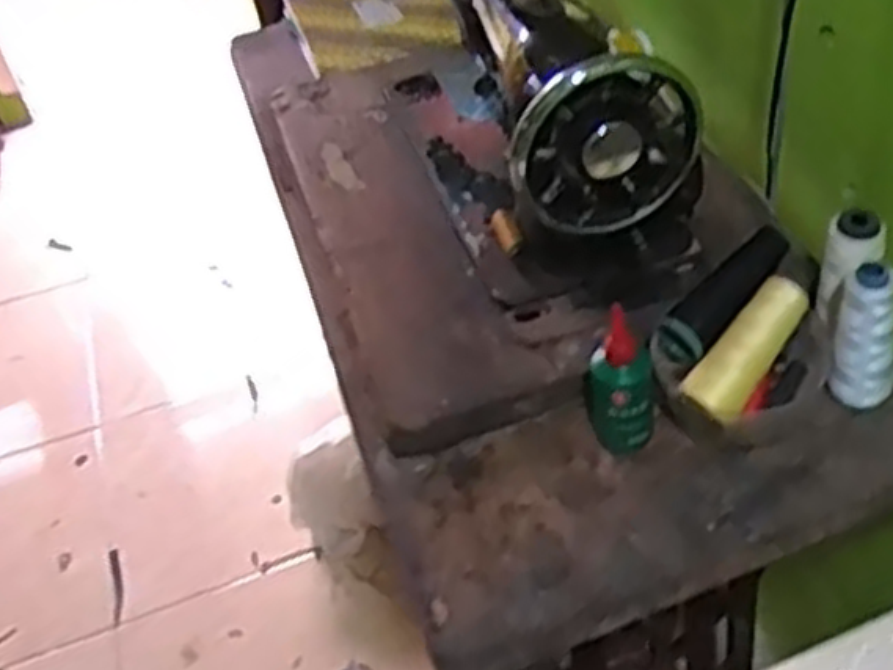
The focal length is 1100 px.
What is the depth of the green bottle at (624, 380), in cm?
74.7
